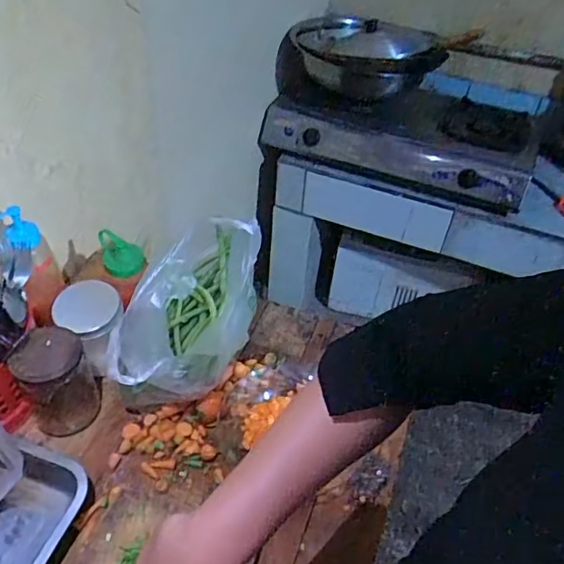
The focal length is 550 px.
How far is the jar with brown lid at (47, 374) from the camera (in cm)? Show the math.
Endpoints: (31, 329), (84, 429)
Physical size ≈ 14.3 cm
Apparent size = √((84 − 31)² + (429 − 329)²) = 113 px
Distance = focal length × physical size ÷ apparent size = 550 × 14.3 ÷ 113 = 69.6 cm
